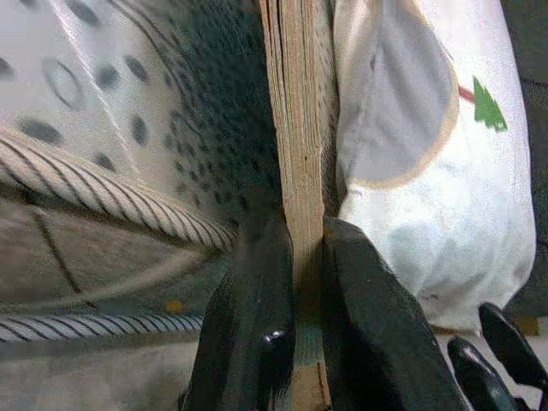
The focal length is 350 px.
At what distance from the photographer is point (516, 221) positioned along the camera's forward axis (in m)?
0.281

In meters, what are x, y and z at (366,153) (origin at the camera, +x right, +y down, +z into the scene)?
(0.070, -0.041, 0.275)

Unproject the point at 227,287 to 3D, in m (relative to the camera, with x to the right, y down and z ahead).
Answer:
(-0.010, 0.016, 0.067)

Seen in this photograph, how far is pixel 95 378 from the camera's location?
0.535 meters

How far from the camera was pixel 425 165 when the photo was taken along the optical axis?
0.260 metres

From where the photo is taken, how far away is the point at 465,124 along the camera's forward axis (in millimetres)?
266

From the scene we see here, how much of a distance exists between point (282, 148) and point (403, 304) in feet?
0.136

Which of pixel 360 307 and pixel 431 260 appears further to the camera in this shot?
pixel 431 260

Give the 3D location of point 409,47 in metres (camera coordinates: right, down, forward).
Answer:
(0.111, -0.134, 0.296)

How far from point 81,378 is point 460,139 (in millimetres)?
590

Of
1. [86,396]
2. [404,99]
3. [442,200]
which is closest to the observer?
[442,200]

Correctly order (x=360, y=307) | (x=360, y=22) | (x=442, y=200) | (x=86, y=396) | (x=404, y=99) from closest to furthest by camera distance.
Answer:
(x=360, y=307), (x=442, y=200), (x=404, y=99), (x=360, y=22), (x=86, y=396)

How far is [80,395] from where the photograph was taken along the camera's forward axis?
51.6 cm

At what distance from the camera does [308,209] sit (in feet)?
0.268

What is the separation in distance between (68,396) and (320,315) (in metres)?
0.579

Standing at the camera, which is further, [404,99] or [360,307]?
[404,99]

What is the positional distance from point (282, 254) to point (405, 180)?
0.210m

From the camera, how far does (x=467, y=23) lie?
0.292 metres

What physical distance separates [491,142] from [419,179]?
6.4cm

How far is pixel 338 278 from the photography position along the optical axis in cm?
6.7

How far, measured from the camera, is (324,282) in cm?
8.0

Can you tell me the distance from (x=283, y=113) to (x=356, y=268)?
0.122 feet

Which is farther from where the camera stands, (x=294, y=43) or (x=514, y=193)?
(x=514, y=193)
